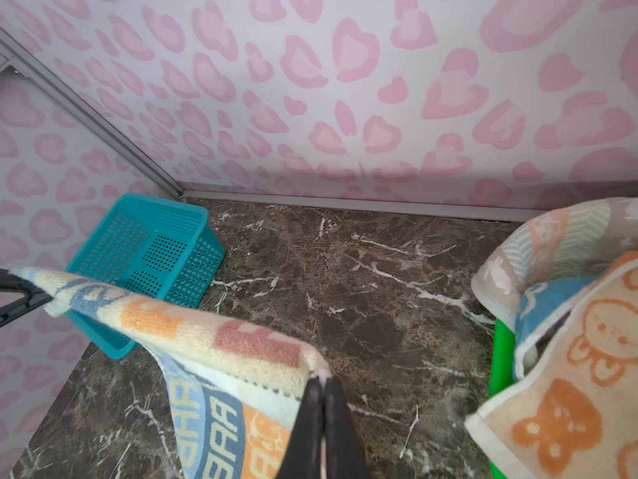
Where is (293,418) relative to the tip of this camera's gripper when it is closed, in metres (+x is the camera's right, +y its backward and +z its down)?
(-0.009, -0.005, 0.012)

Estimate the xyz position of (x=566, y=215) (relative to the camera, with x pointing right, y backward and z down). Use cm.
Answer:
(24.1, -25.9, -2.2)

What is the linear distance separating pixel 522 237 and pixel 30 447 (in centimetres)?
91.2

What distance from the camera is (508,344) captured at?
234mm

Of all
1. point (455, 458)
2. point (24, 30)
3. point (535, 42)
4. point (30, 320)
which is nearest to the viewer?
point (535, 42)

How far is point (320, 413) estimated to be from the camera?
0.250ft

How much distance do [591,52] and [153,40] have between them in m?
0.51

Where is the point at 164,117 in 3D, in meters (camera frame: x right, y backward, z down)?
(-0.302, -0.528, -0.224)

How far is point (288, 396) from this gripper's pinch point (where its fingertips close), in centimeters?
1.3

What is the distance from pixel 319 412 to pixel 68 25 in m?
0.63

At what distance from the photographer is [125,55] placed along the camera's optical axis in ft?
1.41

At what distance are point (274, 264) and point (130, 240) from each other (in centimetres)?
42.5

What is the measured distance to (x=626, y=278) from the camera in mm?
215

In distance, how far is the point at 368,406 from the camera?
1.117 feet

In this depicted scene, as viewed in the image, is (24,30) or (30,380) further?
(30,380)

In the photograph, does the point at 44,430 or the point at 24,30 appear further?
the point at 44,430

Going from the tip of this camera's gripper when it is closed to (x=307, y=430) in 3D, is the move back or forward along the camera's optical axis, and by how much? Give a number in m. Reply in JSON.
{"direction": "back", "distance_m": 0.025}

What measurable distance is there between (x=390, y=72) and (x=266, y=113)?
0.672ft

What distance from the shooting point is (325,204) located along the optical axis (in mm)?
532

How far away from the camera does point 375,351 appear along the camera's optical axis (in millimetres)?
367

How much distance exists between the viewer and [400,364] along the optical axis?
0.35 meters

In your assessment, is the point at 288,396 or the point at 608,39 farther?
the point at 608,39

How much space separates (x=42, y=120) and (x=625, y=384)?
93.4 cm

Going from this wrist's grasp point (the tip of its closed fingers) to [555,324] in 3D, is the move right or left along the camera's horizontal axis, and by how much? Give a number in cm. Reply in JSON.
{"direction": "right", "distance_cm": 18.8}

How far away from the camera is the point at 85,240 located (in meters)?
0.64

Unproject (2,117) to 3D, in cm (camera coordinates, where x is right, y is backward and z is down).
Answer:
(-59.8, -51.1, -21.5)

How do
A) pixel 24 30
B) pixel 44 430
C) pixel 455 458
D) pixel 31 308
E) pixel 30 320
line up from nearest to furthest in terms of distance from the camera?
pixel 31 308, pixel 455 458, pixel 24 30, pixel 44 430, pixel 30 320
